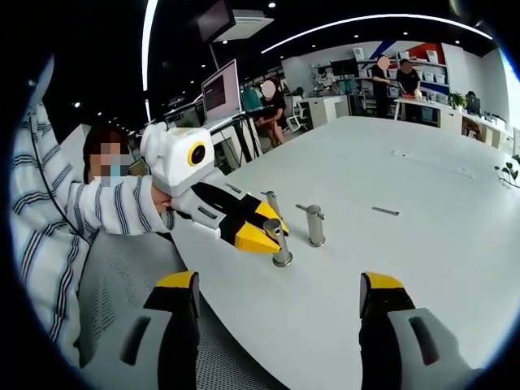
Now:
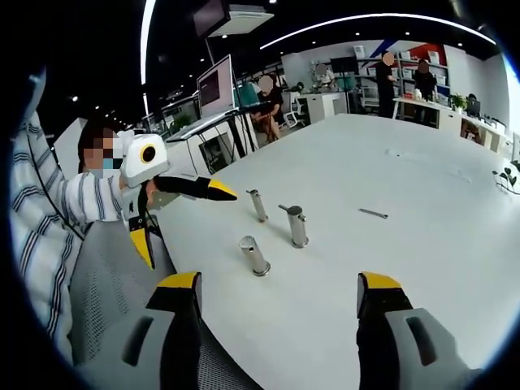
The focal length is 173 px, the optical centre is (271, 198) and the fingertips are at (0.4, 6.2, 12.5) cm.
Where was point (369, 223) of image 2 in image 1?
[381, 221]
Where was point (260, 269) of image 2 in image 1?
[282, 259]
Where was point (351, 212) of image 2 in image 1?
[363, 210]
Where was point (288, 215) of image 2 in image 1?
[307, 214]
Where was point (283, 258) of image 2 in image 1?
[302, 255]
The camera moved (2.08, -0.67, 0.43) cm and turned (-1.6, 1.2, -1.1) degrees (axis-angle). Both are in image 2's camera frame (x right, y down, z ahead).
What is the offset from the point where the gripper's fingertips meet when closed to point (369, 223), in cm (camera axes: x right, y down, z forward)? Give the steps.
In image 1: (381, 221)
Lens distortion: too large to triangulate
Depth ≈ 24.6 cm
Right of the camera ≈ 16.0 cm
Down from the camera ≈ 4.0 cm
From the fingertips = (right, down, depth) − fingertips = (16.0, 4.0, 24.6) − (0.4, 6.2, 12.5) = (15.6, -2.2, 12.1) cm
If I closed now, would that point be between the fingertips? no
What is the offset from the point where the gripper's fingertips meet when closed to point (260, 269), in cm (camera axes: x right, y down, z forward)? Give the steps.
In image 1: (282, 259)
Lens distortion: too large to triangulate
Depth ≈ 21.6 cm
Right of the camera ≈ -1.4 cm
Down from the camera ≈ 9.4 cm
From the fingertips = (right, down, depth) − fingertips = (-1.4, 9.4, 21.6) − (0.4, 6.2, 12.5) = (-1.8, 3.2, 9.1) cm
If I closed now, would that point be between the fingertips? no
